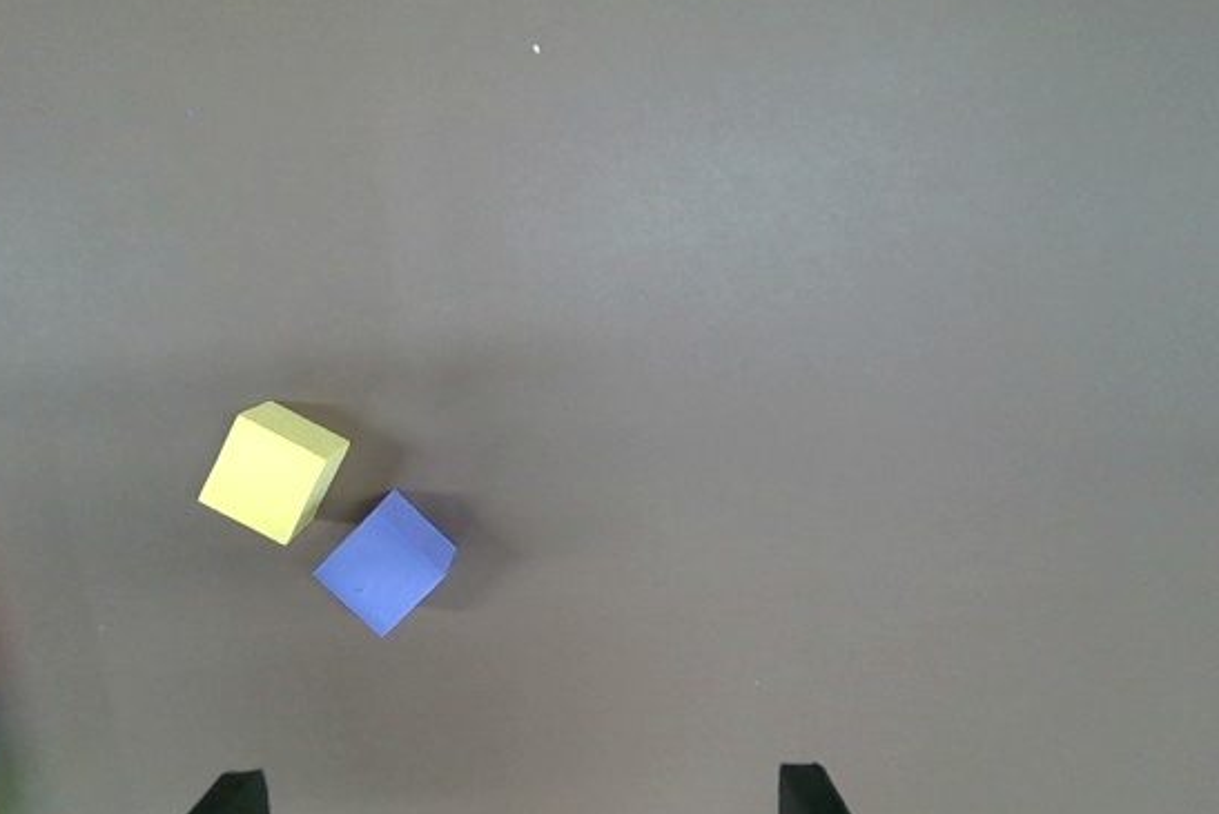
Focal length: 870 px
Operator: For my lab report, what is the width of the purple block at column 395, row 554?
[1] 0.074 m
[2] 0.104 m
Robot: 1
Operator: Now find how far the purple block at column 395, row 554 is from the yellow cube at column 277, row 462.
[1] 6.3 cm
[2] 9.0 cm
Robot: 2
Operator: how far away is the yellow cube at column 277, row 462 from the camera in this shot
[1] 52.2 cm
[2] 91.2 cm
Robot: 1
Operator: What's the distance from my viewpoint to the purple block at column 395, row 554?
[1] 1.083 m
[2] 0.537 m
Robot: 2
